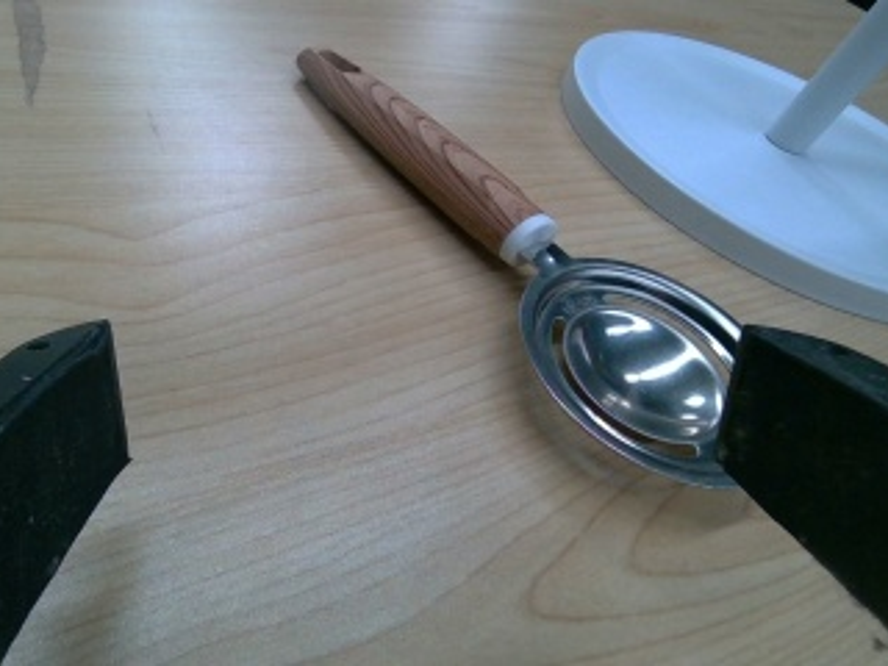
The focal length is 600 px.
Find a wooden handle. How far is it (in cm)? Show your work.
Pixel: (445, 170)
Endpoints: (397, 168), (434, 123)
Apparent size = √((434 − 397)² + (168 − 123)²) = 58 px
Real size ≈ 1.9 cm
Depth = focal length × real size ÷ apparent size = 600 × 1.9 ÷ 58 = 19.7 cm
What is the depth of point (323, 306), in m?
0.157
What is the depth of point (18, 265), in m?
0.144
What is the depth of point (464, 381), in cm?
15.2
